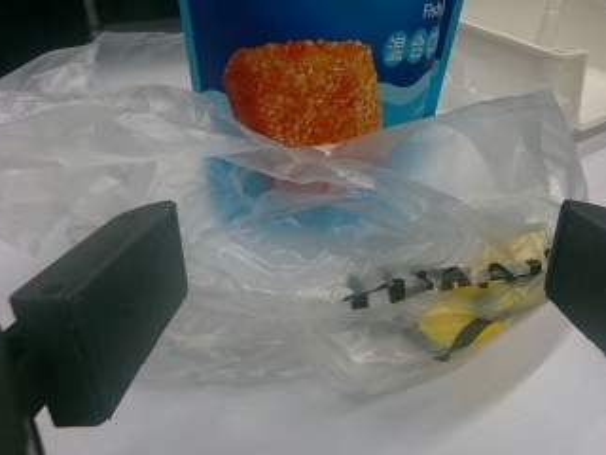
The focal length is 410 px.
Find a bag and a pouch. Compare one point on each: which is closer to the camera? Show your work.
Bag: at (317, 236), depth ≈ 16.3 cm
Pouch: at (317, 57), depth ≈ 19.0 cm
Compare the depths: 16.3 < 19.0
Closer: bag
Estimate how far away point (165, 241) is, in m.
0.08
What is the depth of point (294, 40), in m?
0.18
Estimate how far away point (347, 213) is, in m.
0.16
